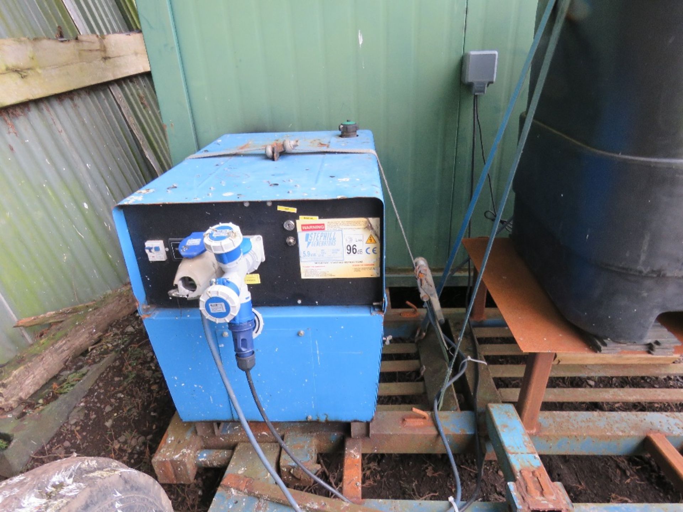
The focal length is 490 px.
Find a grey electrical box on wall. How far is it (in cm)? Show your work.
Location: (479, 69)
Edge pixels: (472, 94), (485, 50)
Size in pixels = √((485 − 472)² + (94 − 50)²) = 46 px
True size ≈ 14.1 cm
Depth = focal length × true size ÷ size in pixels = 490 × 14.1 ÷ 46 = 150.2 cm
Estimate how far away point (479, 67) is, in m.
1.515
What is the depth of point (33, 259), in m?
1.775
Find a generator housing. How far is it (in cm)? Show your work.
Location: (283, 286)
Edge pixels: (242, 134), (294, 419)
Size in pixels = √((294 − 242)² + (419 − 134)²) = 290 px
True size ≈ 65.6 cm
Depth = focal length × true size ÷ size in pixels = 490 × 65.6 ÷ 290 = 110.8 cm
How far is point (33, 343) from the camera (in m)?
1.723
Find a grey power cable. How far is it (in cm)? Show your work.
Location: (284, 445)
Edge pixels: (244, 371), (347, 502)
Size in pixels = √((347 − 244)² + (502 − 371)²) = 167 px
True size ≈ 36.0 cm
Depth = focal length × true size ÷ size in pixels = 490 × 36.0 ÷ 167 = 105.6 cm
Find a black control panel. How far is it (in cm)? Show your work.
Location: (273, 240)
Edge pixels: (130, 234), (382, 261)
Size in pixels = √((382 − 130)² + (261 − 234)²) = 253 px
True size ≈ 55.3 cm
Depth = focal length × true size ÷ size in pixels = 490 × 55.3 ÷ 253 = 107.1 cm
